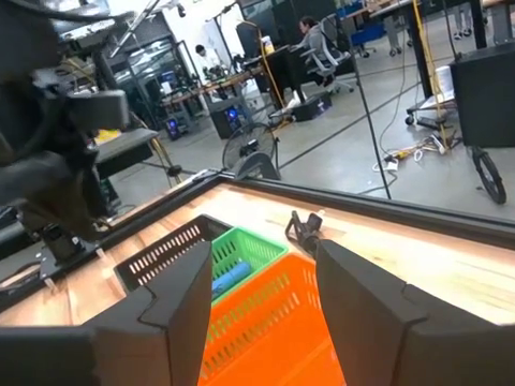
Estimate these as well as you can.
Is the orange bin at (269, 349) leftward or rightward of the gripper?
Right
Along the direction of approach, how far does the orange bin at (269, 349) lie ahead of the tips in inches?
5.9 inches
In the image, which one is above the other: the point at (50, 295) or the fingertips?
The fingertips
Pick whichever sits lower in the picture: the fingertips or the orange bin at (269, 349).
The orange bin at (269, 349)
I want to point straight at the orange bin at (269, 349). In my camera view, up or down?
Down
